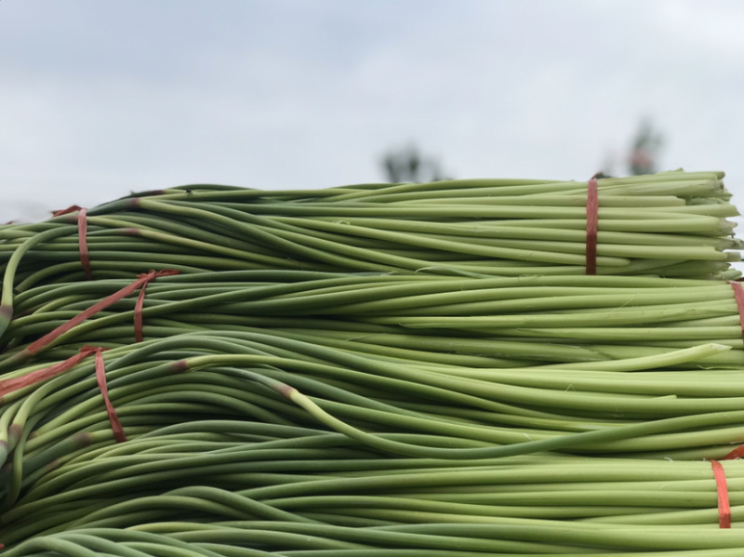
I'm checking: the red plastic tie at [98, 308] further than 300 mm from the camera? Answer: Yes
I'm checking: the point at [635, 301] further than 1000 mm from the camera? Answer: No
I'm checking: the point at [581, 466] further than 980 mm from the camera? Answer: No
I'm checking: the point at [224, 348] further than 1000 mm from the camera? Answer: No
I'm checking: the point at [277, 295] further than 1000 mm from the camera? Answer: No
